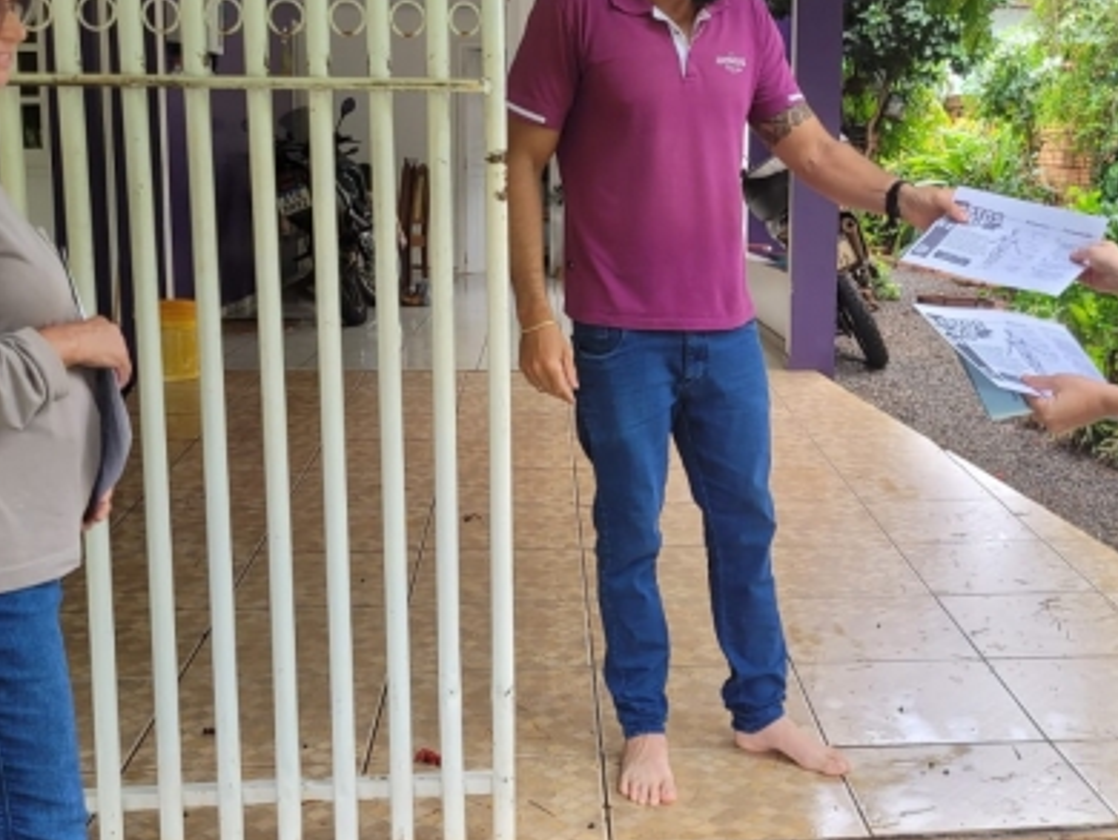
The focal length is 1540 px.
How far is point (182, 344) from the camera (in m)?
6.996
